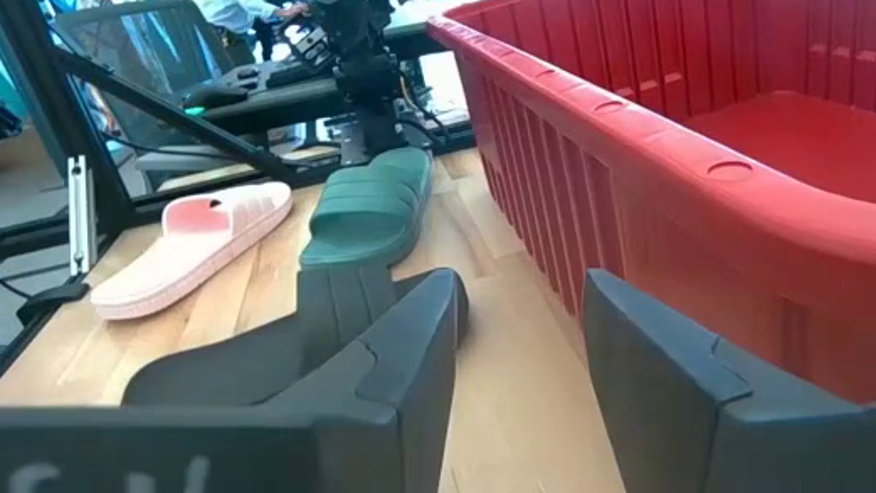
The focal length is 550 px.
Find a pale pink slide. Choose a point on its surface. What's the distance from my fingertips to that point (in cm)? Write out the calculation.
Where the fingertips would meet: at (529, 287), depth ≈ 10.9 cm
Pale pink slide: at (216, 222), depth ≈ 58.5 cm
Forward = object depth - fingertip depth = 58.5 - 10.9 = 47.6 cm
Right of the fingertips ≈ -29.0 cm
Down from the fingertips ≈ 1.2 cm
Distance = √(forward² + right² + down²) = √(47.6² + (-29.0)² + 1.2²) = 55.8 cm
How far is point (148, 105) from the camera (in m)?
0.68
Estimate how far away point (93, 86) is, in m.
0.69
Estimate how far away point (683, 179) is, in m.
0.15
